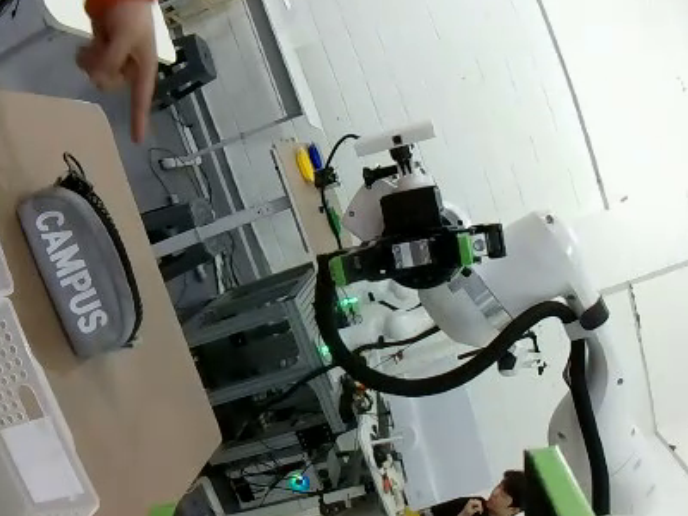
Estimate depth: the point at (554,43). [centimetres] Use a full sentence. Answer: The camera's distance to the point at (554,43) comes out to 377 cm.
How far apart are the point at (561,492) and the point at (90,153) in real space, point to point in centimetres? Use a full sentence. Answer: distance from the point at (561,492) to the point at (90,153) is roughly 89 cm
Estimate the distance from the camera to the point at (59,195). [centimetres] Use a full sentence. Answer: From where the picture was taken, the point at (59,195) is about 65 cm away.
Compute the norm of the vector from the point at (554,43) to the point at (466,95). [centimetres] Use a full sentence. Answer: Taking depth into account, the point at (554,43) and the point at (466,95) are 69 cm apart.
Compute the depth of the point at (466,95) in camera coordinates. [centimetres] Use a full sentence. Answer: In this image, the depth of the point at (466,95) is roughly 392 cm.
